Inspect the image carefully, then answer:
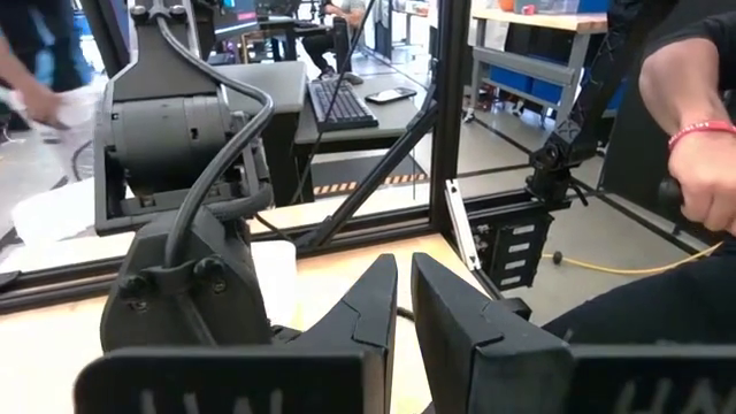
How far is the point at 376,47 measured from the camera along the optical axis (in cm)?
465.8

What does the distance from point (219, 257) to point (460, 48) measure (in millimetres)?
479

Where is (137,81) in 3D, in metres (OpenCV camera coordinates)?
(-0.128, -0.071, 0.202)

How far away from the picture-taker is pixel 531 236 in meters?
0.73

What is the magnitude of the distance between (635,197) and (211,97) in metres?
2.59

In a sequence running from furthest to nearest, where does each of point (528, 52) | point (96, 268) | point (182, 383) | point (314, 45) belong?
point (314, 45) > point (528, 52) > point (96, 268) > point (182, 383)

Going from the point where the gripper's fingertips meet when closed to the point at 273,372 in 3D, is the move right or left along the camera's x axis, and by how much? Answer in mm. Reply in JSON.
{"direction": "left", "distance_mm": 19}

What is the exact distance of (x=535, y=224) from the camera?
0.72 m

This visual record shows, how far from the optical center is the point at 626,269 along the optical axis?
175.1 centimetres

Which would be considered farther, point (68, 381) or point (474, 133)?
point (474, 133)

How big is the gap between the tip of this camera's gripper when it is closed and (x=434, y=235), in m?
0.56

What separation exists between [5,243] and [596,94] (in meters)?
2.78

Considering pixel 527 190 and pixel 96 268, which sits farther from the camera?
pixel 527 190

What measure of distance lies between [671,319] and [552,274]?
1.22m

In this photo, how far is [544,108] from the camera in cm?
324.5

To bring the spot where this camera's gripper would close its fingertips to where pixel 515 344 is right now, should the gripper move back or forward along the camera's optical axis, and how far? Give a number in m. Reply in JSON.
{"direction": "back", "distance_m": 0.052}

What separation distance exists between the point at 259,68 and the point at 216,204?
119.8cm

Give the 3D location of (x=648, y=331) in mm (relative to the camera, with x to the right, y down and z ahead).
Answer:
(443, 194, 590)

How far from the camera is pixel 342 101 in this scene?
3.500 ft

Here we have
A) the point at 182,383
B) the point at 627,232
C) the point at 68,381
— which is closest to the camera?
the point at 182,383

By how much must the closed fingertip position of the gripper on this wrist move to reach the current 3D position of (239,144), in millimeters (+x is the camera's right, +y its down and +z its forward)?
(-71, -50, 62)

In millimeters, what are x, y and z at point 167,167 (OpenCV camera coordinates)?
(-104, -22, 189)

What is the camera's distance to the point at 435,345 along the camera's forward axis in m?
0.08

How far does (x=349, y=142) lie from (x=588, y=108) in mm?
524

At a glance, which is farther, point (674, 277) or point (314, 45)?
point (314, 45)

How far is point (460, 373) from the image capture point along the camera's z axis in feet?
0.21

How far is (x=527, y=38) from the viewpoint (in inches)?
112.71
